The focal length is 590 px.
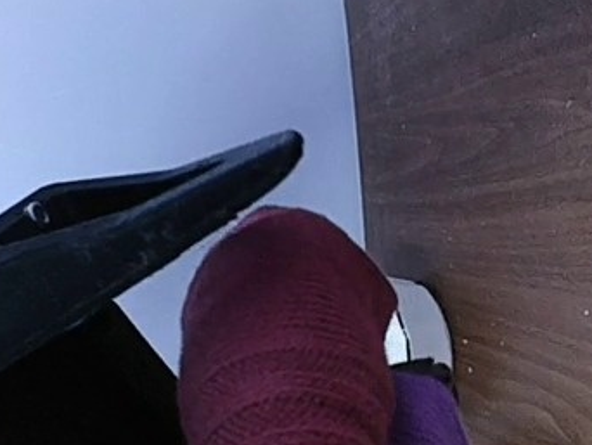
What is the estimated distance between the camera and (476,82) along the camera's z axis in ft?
1.26

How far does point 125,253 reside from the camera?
0.307 feet

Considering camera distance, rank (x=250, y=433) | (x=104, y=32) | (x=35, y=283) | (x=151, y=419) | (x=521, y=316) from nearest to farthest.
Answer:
(x=250, y=433) → (x=35, y=283) → (x=151, y=419) → (x=521, y=316) → (x=104, y=32)

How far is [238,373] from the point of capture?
81mm

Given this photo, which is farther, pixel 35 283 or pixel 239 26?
pixel 239 26

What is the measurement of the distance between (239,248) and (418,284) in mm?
393

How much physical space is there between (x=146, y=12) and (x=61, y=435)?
580 mm

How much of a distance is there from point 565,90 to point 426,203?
7.57 inches

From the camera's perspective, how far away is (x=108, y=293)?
94 mm

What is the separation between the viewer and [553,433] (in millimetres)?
326

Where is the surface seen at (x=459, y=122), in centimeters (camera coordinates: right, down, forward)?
(11.9, -7.2, 41.1)

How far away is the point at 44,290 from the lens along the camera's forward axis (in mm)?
91

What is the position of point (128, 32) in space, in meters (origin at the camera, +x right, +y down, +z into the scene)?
(-0.184, -0.209, 0.607)

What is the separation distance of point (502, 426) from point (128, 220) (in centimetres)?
36.5

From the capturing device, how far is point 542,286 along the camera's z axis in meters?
0.33

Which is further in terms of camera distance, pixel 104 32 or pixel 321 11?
pixel 321 11

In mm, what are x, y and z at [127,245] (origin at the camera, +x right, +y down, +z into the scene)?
(-28, 4, 94)

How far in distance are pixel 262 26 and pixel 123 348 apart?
55.7 centimetres

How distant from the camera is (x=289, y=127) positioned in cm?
65.2

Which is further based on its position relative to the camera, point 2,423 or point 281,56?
point 281,56

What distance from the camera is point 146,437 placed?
5.50 inches

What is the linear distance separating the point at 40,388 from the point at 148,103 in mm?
534

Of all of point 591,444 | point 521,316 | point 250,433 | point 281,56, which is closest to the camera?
point 250,433
